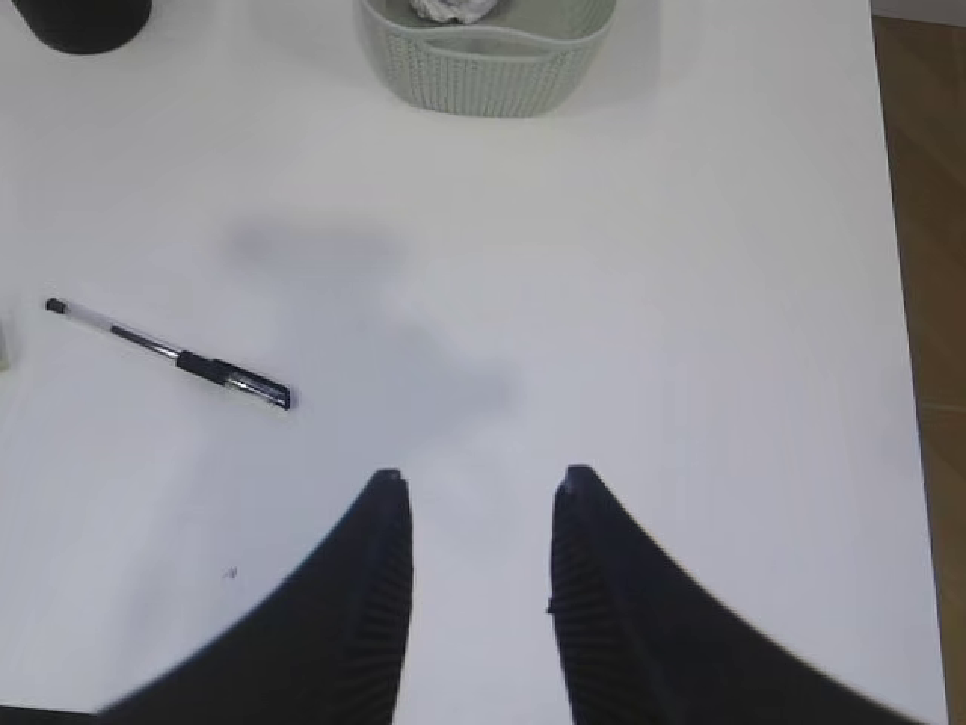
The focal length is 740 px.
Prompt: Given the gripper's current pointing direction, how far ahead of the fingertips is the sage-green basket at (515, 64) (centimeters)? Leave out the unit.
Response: 34.5

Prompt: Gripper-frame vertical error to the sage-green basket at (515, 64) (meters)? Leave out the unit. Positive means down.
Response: -0.038

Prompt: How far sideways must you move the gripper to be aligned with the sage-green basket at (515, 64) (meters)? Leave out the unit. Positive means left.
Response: -0.028

